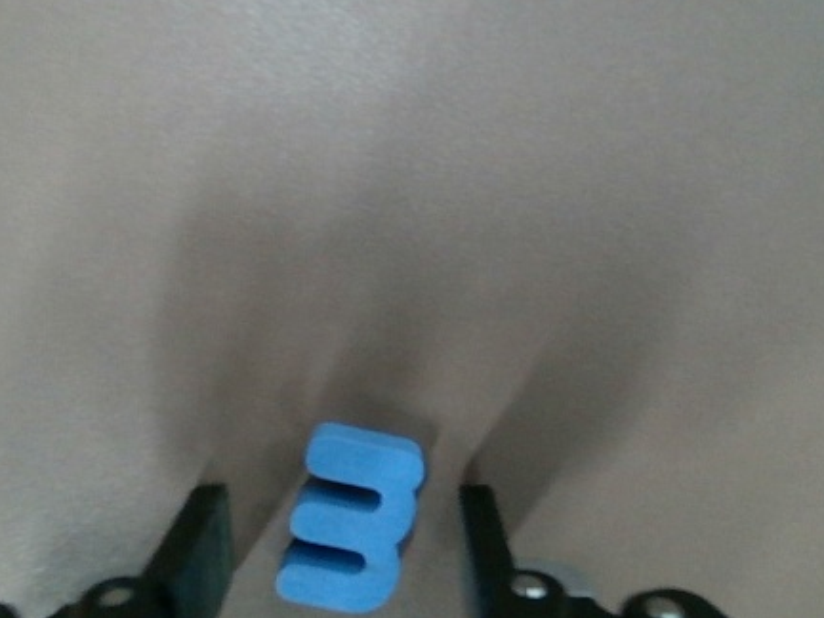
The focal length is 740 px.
Give your best guess for how wide the blue letter is. 24 millimetres
The blue letter length? 38 millimetres
Depth to the blue letter, please. 147 millimetres
